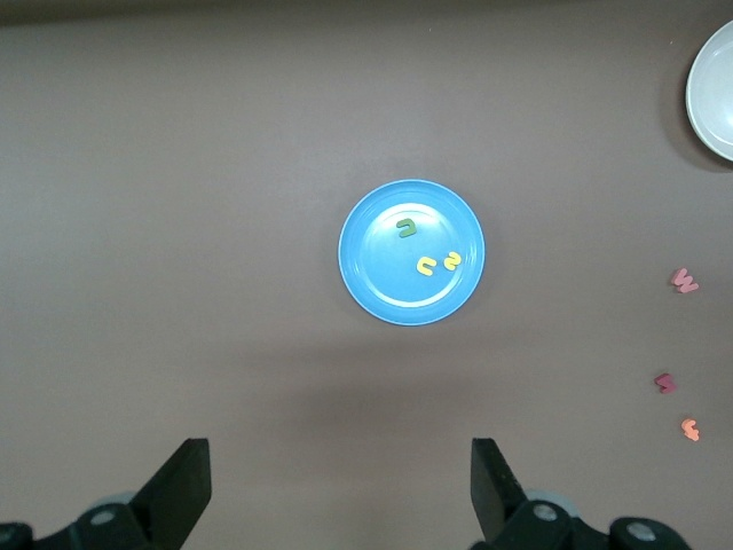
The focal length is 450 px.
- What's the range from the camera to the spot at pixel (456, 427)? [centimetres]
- 64.3 cm
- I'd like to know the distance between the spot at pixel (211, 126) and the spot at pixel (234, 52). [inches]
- 4.2 in
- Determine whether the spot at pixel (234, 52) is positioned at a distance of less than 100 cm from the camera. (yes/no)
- yes
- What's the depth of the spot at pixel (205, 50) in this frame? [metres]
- 0.604 m
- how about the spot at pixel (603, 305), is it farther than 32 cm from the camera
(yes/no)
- yes
